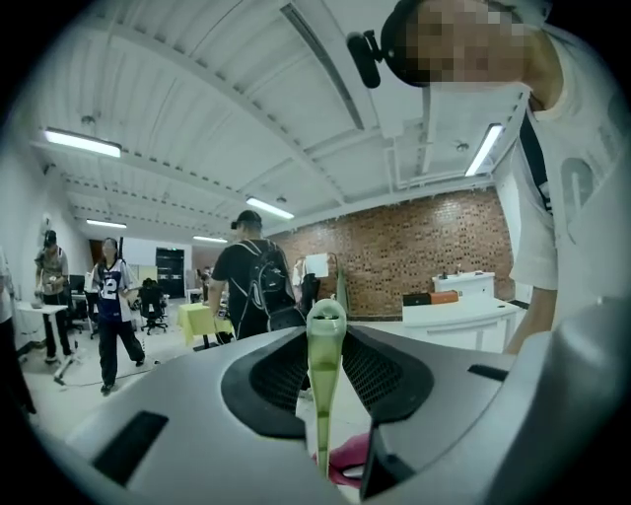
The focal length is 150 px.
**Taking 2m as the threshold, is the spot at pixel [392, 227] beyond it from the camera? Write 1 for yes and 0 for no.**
1

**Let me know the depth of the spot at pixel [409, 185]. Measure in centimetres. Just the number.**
255.3

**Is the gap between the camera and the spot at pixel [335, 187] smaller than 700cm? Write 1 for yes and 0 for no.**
1

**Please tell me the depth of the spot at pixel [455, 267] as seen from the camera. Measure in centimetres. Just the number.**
231.6

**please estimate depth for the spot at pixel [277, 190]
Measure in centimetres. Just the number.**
301.5

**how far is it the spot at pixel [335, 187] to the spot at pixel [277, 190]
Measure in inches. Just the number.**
49.5

